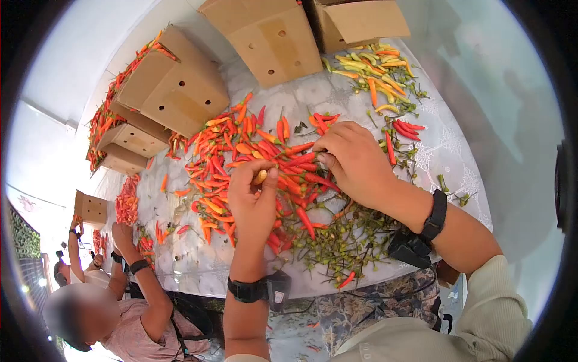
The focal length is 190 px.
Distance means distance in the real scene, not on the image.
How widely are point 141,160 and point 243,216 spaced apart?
2.005 feet

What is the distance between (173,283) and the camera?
365 millimetres

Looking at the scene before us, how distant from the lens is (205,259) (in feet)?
1.14

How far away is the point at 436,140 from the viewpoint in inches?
9.58

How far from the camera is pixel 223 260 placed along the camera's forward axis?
1.080 ft

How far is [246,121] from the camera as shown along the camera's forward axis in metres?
0.39

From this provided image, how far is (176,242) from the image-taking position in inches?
15.16

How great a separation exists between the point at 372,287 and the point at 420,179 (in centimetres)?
32.0

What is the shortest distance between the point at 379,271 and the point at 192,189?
0.42 m

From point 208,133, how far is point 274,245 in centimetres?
29.7

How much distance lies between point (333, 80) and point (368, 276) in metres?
0.38

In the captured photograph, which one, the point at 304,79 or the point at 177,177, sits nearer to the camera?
the point at 304,79

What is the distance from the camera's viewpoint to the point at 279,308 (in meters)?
0.90

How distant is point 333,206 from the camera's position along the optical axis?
287 millimetres

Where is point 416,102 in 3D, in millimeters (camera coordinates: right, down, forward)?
(248, -163, 268)

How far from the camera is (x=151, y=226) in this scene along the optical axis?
445 millimetres

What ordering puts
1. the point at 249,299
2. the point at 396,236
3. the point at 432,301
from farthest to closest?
the point at 432,301, the point at 249,299, the point at 396,236

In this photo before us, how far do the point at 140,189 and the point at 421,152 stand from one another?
0.82 m

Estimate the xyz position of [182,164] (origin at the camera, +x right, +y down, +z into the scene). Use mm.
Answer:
(-293, -62, 447)

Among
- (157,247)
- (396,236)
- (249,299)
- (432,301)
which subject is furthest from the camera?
(157,247)

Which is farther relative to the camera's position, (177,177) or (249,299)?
(177,177)

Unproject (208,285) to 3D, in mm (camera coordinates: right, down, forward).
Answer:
(-174, 213, 332)

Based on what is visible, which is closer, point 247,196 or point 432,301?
point 247,196
